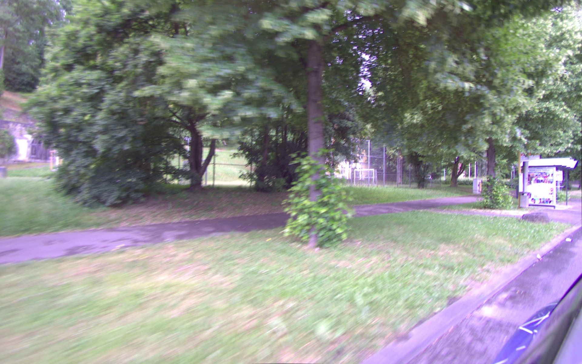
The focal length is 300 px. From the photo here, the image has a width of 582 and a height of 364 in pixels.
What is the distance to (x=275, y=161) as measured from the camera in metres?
17.9

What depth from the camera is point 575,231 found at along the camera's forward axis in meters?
8.89

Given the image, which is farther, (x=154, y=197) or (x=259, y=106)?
(x=154, y=197)

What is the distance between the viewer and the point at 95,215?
9.22m

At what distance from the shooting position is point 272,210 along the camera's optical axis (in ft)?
40.8

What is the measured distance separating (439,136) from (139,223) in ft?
27.3

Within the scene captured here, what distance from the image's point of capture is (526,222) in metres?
9.37

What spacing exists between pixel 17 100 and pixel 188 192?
258 inches

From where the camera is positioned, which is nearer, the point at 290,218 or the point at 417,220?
the point at 290,218

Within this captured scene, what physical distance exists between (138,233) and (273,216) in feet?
15.1

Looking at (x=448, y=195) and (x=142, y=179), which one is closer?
(x=142, y=179)

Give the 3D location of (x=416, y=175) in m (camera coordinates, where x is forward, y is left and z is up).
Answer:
(28.58, -12.31, 0.29)

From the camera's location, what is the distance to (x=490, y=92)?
190 inches

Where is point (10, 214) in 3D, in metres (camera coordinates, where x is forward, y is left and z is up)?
(7.84, 7.21, -0.89)

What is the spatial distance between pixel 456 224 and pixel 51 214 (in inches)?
458

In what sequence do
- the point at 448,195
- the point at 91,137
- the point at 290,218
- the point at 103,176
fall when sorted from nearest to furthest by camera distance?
the point at 290,218 < the point at 91,137 < the point at 103,176 < the point at 448,195

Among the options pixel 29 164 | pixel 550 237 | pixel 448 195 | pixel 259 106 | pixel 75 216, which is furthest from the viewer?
pixel 29 164

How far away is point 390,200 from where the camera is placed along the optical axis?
18.1 metres

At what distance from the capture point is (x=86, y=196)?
9.82 metres

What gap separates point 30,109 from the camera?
880 centimetres

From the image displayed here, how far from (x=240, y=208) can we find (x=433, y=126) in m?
8.05

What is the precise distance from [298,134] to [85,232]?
1128 cm

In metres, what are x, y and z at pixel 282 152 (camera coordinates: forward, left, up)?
(15.44, 0.25, 1.29)
